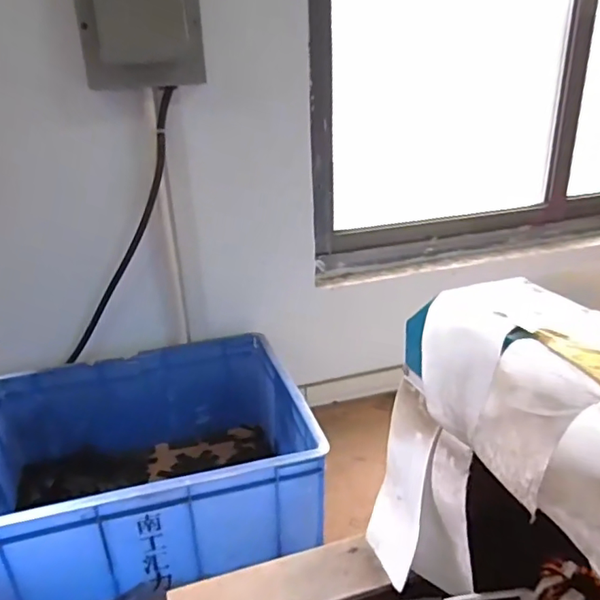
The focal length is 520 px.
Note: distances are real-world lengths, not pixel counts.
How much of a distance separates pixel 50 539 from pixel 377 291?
0.804 m

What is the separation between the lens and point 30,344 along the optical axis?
3.225 ft

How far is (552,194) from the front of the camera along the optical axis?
1347 millimetres

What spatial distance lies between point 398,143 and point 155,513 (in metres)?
1.113

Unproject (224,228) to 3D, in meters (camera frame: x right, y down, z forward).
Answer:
(-0.153, -0.143, 1.047)

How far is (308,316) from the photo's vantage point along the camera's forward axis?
116.7 cm

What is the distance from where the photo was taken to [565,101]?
1.274 metres

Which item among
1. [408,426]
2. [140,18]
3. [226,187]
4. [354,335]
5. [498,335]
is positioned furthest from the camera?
[354,335]

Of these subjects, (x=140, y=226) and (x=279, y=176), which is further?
(x=279, y=176)

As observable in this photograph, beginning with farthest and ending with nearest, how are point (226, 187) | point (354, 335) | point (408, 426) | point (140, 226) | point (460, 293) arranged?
point (354, 335) > point (226, 187) > point (140, 226) > point (408, 426) > point (460, 293)

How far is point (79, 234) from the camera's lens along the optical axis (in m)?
0.980

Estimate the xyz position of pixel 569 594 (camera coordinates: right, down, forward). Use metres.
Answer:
(0.246, 0.270, 0.494)

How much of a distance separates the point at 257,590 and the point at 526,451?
333 millimetres

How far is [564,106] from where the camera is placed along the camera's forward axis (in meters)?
1.279

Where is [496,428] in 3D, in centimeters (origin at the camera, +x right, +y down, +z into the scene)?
(14.5, 9.5, 39.6)

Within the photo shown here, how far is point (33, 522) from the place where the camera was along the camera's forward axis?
65.1 centimetres

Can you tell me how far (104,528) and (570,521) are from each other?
1.881 ft

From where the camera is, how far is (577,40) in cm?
122.1

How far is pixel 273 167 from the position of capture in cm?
103.8

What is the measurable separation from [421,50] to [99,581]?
1.326m

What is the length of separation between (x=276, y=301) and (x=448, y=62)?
2.462ft

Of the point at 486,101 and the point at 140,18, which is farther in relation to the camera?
the point at 486,101

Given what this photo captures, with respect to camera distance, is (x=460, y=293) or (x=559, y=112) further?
(x=559, y=112)
